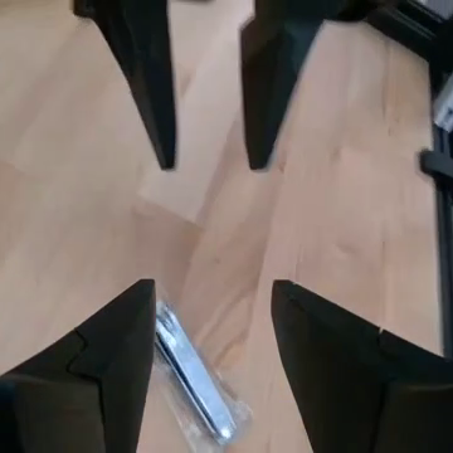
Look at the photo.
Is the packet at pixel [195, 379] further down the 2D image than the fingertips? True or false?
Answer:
True.
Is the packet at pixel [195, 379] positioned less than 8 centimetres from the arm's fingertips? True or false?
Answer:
False.
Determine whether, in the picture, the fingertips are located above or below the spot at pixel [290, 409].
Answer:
Above.
